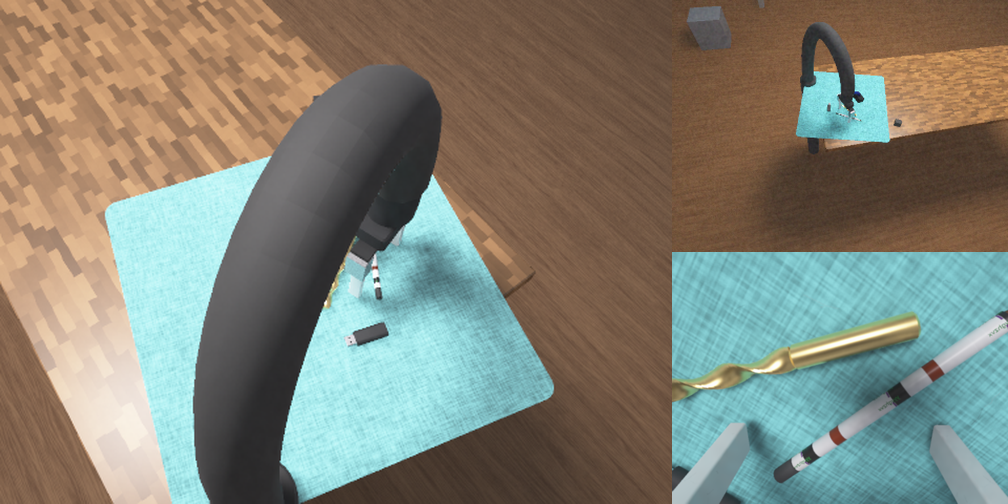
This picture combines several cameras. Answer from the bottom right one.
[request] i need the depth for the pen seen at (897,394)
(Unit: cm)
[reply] 9.8
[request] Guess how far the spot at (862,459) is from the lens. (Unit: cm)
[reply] 11.9
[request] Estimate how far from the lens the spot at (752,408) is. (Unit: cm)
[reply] 11.2
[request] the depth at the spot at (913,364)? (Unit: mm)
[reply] 101
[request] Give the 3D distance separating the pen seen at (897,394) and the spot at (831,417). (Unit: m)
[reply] 0.035
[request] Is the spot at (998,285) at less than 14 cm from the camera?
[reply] Yes
